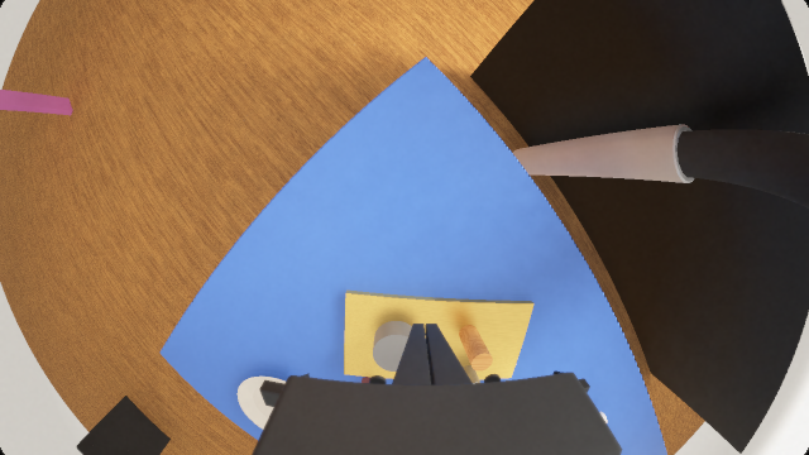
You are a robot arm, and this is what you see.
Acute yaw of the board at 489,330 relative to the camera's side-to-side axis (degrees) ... 6
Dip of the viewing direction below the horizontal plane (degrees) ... 80
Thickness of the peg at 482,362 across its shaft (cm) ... 2.2
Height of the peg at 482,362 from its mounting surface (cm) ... 5.8
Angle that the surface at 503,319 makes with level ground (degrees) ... 0
